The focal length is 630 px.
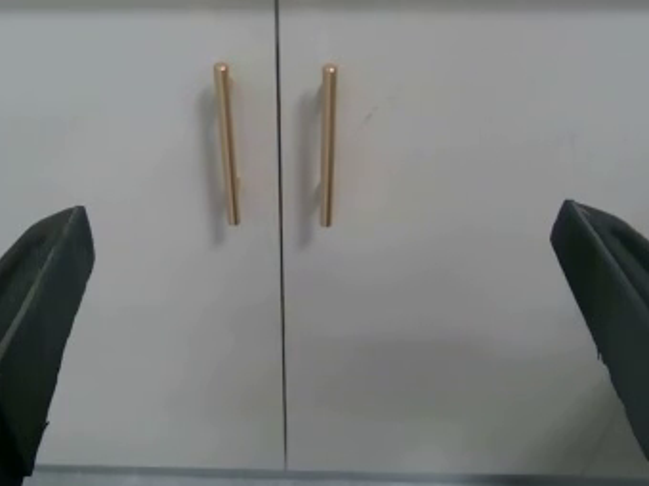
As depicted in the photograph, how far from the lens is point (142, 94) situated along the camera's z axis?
49.8 centimetres

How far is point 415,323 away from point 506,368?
5.67 inches

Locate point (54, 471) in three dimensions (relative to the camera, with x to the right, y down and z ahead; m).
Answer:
(-0.446, 0.379, 0.987)

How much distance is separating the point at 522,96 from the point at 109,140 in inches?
13.60

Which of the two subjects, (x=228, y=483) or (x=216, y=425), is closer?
(x=216, y=425)

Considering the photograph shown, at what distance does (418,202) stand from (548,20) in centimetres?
18.7

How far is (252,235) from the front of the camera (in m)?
0.603

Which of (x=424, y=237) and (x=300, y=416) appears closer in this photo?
(x=424, y=237)

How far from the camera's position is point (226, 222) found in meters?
0.591

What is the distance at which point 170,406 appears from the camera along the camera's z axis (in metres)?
0.784

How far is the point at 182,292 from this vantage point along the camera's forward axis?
650 millimetres

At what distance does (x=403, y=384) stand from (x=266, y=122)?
39.7 centimetres

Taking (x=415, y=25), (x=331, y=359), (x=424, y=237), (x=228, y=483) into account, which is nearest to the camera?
(x=415, y=25)

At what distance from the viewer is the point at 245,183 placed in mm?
563

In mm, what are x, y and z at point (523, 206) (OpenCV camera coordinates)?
(184, -33, 592)

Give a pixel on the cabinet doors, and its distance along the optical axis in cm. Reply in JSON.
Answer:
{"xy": [474, 130], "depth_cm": 53.6}

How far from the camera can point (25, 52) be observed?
1.536 feet

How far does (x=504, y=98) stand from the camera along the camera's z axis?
517mm
